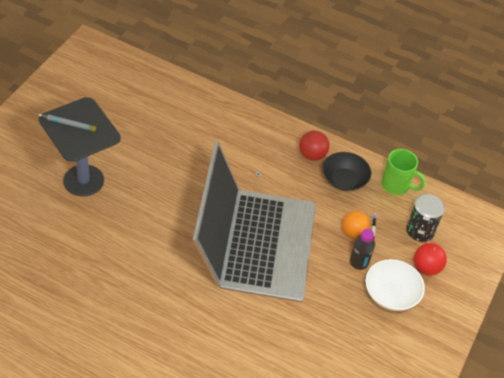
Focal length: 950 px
Of pixel x=325, y=124 and the can seen at x=425, y=217, which sits deeper in the scene?
Options: pixel x=325, y=124 | the can seen at x=425, y=217
pixel x=325, y=124

In this image, which is closer: pixel x=335, y=131 or pixel x=202, y=183?
Options: pixel x=202, y=183 | pixel x=335, y=131
pixel x=202, y=183

I'd like the distance from the camera to the bowl seen at x=394, y=285.
Options: 727cm | 228cm | 407cm | 128cm
228cm

what is distance of the marker seen at x=69, y=122 to the camera
Options: 352cm | 553cm | 142cm | 224cm
224cm

What's the distance to pixel x=105, y=159 from the camera position?
Options: 245cm | 118cm
245cm

Measure the straight-line distance from the marker seen at x=69, y=122 to the can seen at x=425, y=217.
Options: 166cm | 88cm
88cm

What is the depth value of pixel x=269, y=237?
Options: 233cm | 116cm
233cm

Guess how far pixel x=360, y=220 is from the lens.
Options: 1318cm | 232cm | 414cm | 739cm
232cm

